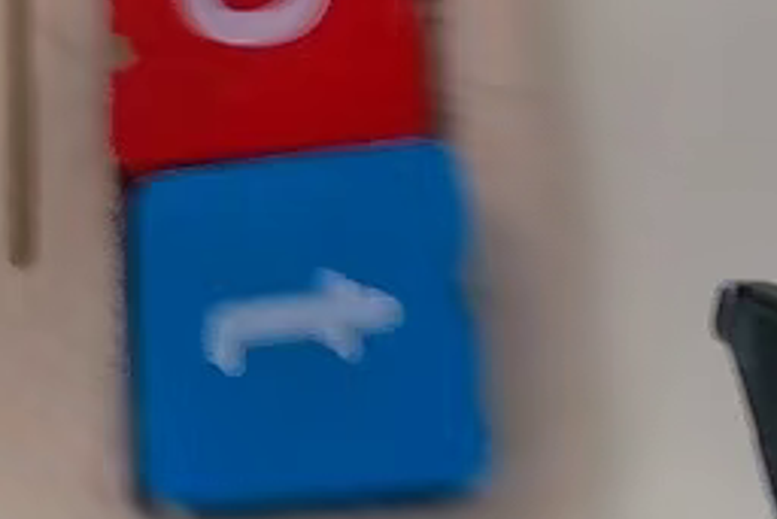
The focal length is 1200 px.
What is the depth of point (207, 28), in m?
0.121
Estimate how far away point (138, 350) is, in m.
0.115
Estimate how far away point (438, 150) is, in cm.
11.5
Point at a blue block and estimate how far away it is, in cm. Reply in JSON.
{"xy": [301, 338], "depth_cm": 11.2}
